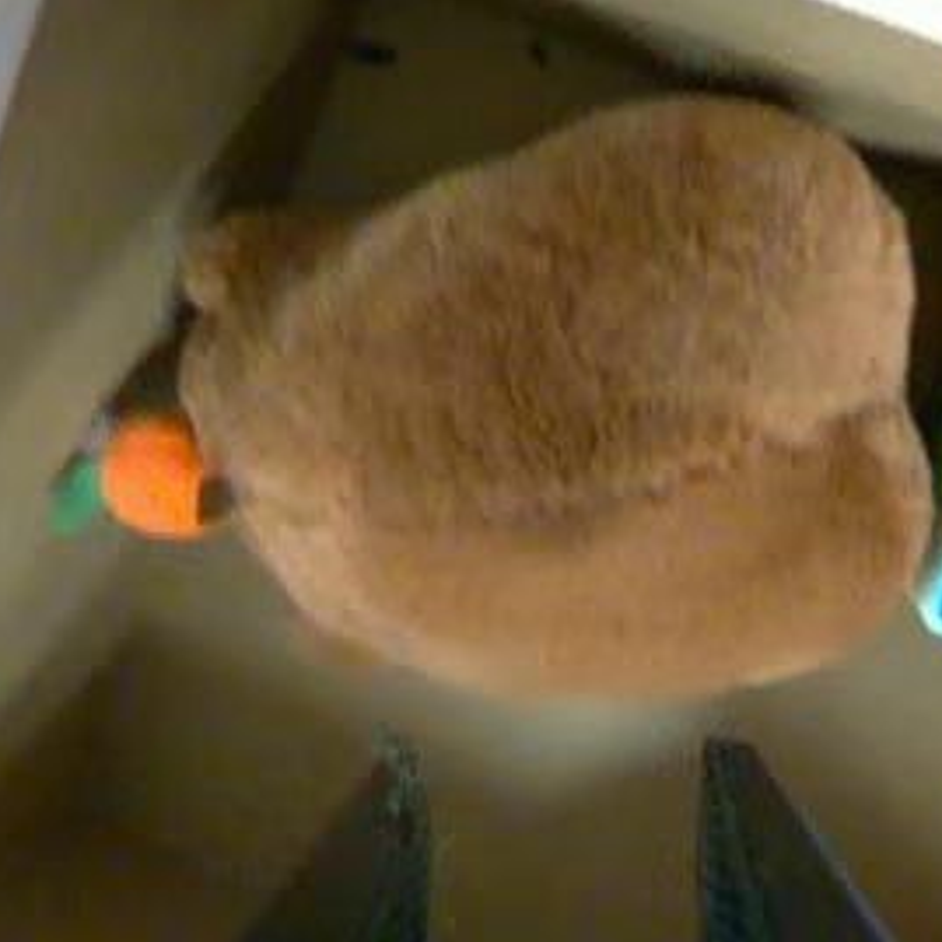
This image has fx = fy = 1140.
Question: Does the brown plush toy fit in 20 centimetres of space side to side? Write 1 for yes and 0 for no.
Answer: 1

